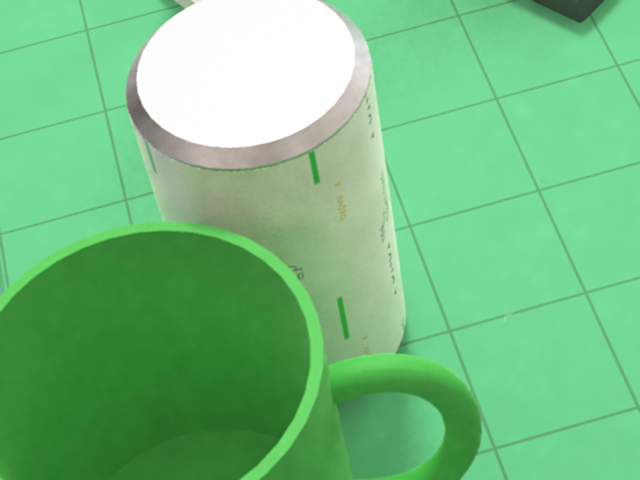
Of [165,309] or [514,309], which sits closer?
[165,309]

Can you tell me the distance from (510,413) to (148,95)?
0.504 feet

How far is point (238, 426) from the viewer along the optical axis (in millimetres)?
481

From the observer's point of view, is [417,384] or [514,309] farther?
[514,309]

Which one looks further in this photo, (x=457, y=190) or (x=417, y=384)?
(x=457, y=190)

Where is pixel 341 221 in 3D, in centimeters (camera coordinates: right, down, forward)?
(0.6, -0.5, 42.5)

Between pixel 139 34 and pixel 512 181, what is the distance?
163 mm

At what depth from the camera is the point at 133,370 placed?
452mm

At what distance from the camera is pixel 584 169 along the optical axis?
53.5 cm

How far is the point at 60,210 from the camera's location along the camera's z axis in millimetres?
553

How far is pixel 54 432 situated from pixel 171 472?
49 millimetres

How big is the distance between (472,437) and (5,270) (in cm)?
20.0

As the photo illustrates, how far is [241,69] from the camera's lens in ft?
1.35

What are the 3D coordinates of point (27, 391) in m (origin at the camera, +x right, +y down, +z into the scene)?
(-0.078, 0.041, 0.420)

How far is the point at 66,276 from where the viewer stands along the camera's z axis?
1.347 feet

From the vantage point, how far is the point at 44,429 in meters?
0.43

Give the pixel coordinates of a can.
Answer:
(278, 151)

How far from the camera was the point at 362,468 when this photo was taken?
0.47 metres
